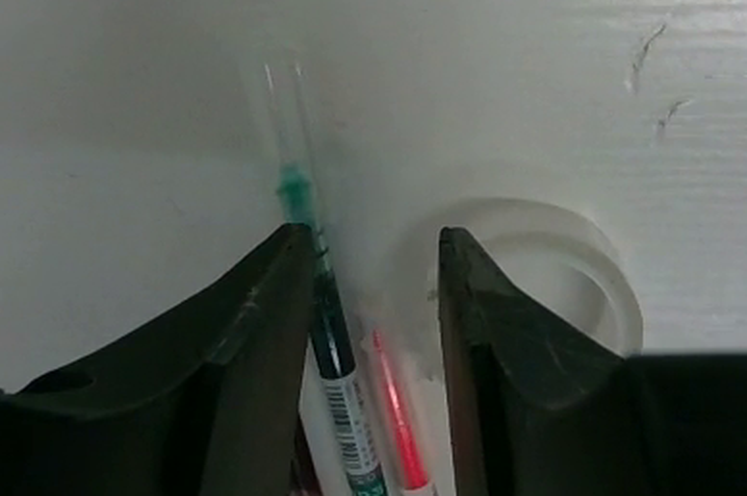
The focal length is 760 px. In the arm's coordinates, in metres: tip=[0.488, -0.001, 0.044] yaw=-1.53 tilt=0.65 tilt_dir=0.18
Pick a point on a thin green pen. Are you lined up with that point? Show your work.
Thin green pen: at (334, 350)
Going straight down, the gripper lands at: (393, 190)
Offset right in the image ≈ -0.016 m
Offset up in the image ≈ -0.042 m
Image right, in the arm's axes = (cos(yaw), sin(yaw)) = (cos(-1.53), sin(-1.53)) = (0.041, -0.999)
Image up, in the arm's axes = (-sin(yaw), cos(yaw)) = (0.999, 0.041)
Move = offset right × image right + offset up × image up = -0.016 × (0.041, -0.999) + (-0.042) × (0.999, 0.041) = (-0.043, 0.014) m
Goal = tip + move = (0.488, -0.001) + (-0.043, 0.014) = (0.445, 0.013) m
Distance to move = √((-0.043)² + 0.014²) = 0.045 m
Lined up (within 0.02 m)? 0.045 ≥ 0.02, so no
